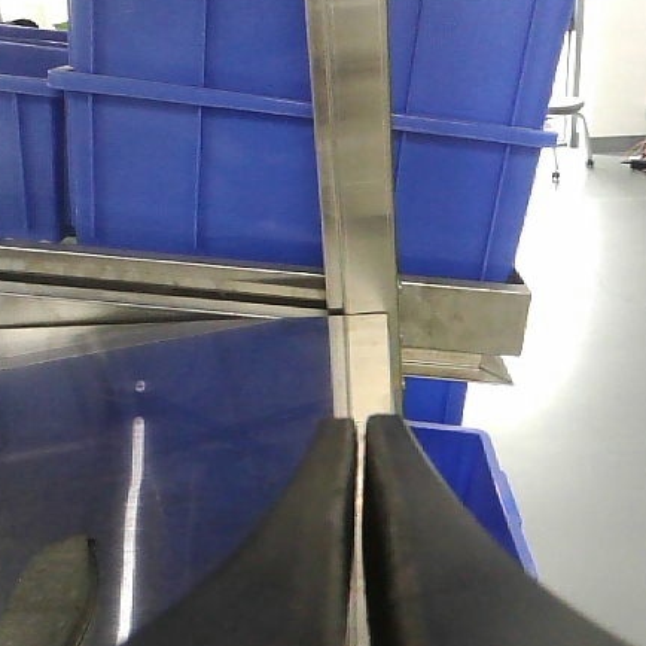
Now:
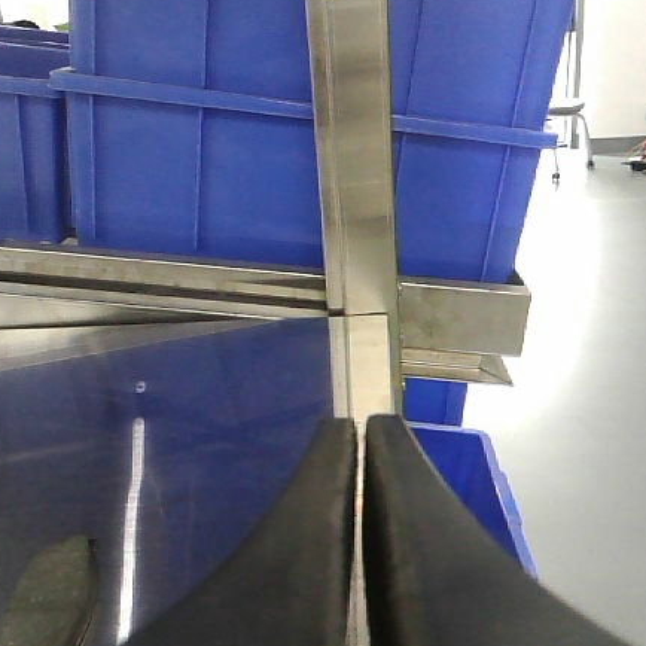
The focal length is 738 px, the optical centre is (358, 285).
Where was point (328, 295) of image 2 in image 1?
[327, 294]
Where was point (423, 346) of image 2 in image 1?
[423, 345]
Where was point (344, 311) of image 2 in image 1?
[344, 311]
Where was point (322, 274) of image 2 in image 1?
[321, 273]
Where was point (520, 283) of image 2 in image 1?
[520, 282]
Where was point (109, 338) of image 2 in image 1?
[108, 337]
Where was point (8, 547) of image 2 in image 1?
[7, 546]
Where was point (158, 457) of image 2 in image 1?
[158, 457]
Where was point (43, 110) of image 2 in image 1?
[42, 109]
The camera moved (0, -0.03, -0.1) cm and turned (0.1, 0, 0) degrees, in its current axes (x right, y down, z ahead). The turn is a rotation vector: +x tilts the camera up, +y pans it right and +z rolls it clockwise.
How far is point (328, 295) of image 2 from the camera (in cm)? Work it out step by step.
Match in image 1: (327, 294)
Lens distortion: small
Without the rotation = (327, 294) rotated by (-0.1, 0, 0) degrees = (327, 295)
Shift in x = 327 − 328 = -1 px, too small to triangulate
Estimated depth ≈ 67.2 cm
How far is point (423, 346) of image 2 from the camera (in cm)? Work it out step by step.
Match in image 1: (423, 345)
Lens distortion: small
Without the rotation = (423, 345) rotated by (-0.1, 0, 0) degrees = (423, 346)
Shift in x = 423 − 423 = 0 px, too small to triangulate
Estimated depth ≈ 74.5 cm
